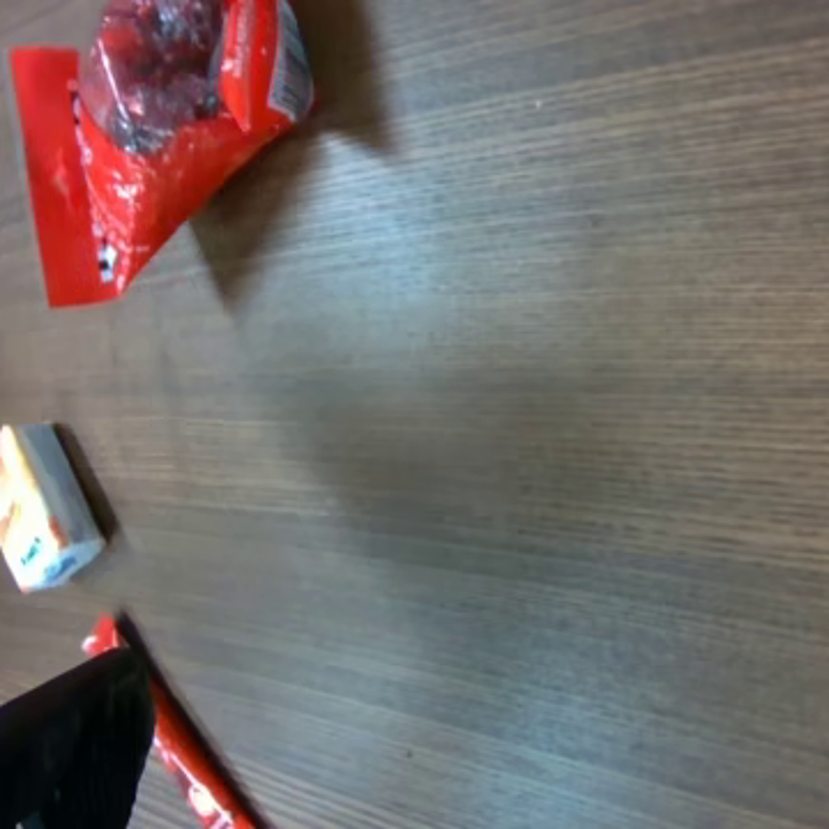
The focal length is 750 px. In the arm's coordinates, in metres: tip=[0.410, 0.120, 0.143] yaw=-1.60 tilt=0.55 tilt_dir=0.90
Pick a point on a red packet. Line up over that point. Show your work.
Red packet: at (146, 113)
Where the gripper would land: (732, 481)
Error right in the picture ≈ -0.204 m
Error up in the picture ≈ 0.123 m
Picture right, in the arm's axes = (cos(yaw), sin(yaw)) = (cos(-1.60), sin(-1.60)) = (-0.029, -1.000)
Picture up, in the arm's axes = (-sin(yaw), cos(yaw)) = (1.000, -0.029)
Move = error right × picture right + error up × picture up = -0.204 × (-0.029, -1.000) + 0.123 × (1.000, -0.029) = (0.129, 0.200) m
Target = tip + move = (0.410, 0.120) + (0.129, 0.200) = (0.539, 0.320) m
Length of the move = √(0.129² + 0.200²) = 0.238 m
Lined up already (within 0.02 m)? 0.238 ≥ 0.02, so no
